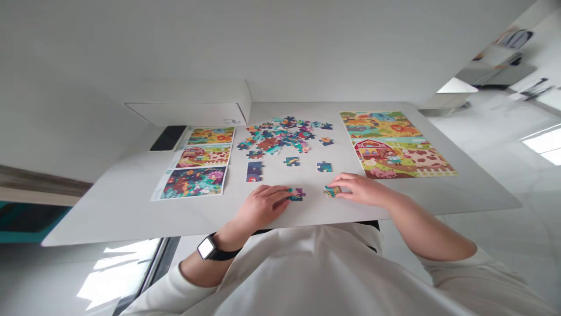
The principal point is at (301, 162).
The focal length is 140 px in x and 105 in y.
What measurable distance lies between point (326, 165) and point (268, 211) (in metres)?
0.26

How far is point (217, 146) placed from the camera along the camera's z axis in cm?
50.0

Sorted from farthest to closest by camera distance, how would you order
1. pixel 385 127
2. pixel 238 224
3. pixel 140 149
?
pixel 385 127
pixel 140 149
pixel 238 224

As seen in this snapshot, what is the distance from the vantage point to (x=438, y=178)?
461 millimetres

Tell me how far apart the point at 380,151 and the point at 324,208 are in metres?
0.35

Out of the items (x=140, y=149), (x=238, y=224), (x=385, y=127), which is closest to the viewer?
(x=238, y=224)

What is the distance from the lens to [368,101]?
2.462 ft

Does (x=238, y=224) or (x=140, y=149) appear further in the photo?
(x=140, y=149)

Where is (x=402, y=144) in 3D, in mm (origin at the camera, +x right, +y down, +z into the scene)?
(401, -92, 545)

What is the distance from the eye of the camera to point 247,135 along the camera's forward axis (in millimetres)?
533

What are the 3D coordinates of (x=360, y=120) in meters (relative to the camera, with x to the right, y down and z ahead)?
(0.272, -0.256, 0.632)

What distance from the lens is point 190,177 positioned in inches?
16.38

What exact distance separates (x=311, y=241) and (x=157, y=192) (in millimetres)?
461

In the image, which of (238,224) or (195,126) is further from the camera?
(195,126)

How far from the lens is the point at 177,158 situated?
1.520 feet

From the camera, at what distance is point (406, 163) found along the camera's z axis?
1.606 ft

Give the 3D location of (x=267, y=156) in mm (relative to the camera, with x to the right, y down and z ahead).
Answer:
(-116, -25, 477)

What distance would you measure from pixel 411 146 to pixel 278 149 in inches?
20.54

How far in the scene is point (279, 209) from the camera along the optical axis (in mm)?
343

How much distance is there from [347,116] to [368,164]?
0.34m

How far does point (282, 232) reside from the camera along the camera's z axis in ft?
1.39

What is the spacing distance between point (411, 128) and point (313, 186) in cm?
57.5
